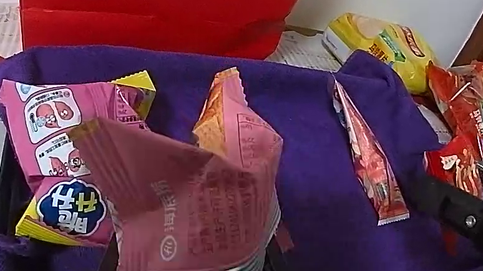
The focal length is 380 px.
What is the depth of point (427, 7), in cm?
48.0
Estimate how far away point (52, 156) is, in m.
0.164
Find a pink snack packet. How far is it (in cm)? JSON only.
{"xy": [41, 114], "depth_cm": 16.8}
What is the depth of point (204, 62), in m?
0.280
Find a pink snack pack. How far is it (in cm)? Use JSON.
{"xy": [193, 209], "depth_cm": 8.6}
